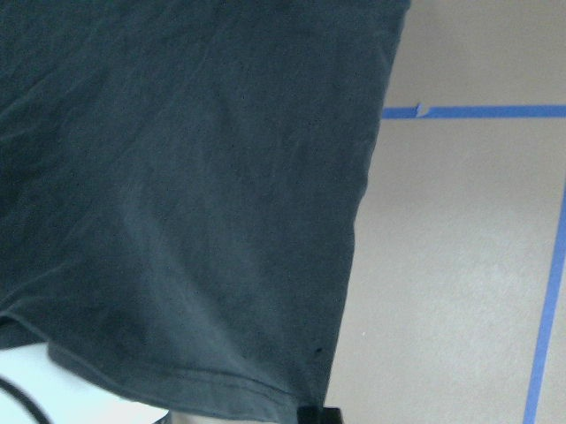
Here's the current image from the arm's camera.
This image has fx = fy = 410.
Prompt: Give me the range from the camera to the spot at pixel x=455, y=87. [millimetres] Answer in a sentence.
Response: The depth of the spot at pixel x=455, y=87 is 343 mm.

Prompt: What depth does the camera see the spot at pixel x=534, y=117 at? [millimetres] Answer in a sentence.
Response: Measured from the camera, the spot at pixel x=534, y=117 is 333 mm away.

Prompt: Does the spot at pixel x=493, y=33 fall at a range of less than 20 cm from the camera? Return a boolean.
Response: false

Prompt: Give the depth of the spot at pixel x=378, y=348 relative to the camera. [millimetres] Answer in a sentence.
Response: The spot at pixel x=378, y=348 appears at a camera distance of 420 mm.

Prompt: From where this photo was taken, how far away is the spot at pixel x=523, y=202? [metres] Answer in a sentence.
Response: The spot at pixel x=523, y=202 appears at a camera distance of 0.352 m.

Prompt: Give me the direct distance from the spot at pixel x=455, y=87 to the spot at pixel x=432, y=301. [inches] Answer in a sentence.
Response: The direct distance between the spot at pixel x=455, y=87 and the spot at pixel x=432, y=301 works out to 7.8 in.

